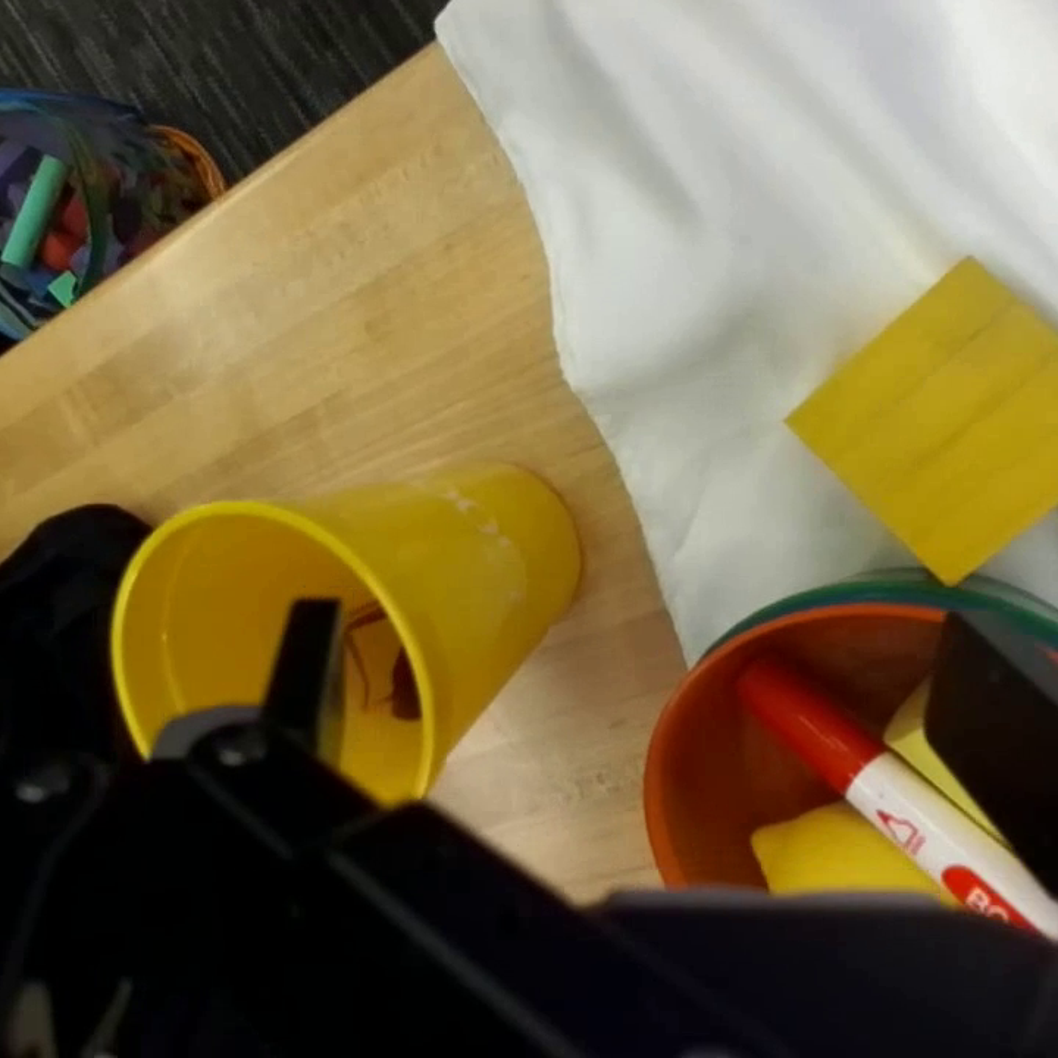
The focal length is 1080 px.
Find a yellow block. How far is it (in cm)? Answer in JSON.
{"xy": [969, 419], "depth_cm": 22.5}
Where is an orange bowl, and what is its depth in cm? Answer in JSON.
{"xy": [675, 750], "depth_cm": 27.0}
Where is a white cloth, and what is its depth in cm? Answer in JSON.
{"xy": [756, 193], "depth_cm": 27.8}
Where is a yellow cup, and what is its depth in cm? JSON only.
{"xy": [469, 588], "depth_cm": 25.0}
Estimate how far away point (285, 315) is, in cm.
36.3
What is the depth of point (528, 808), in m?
0.36
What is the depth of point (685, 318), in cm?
29.2
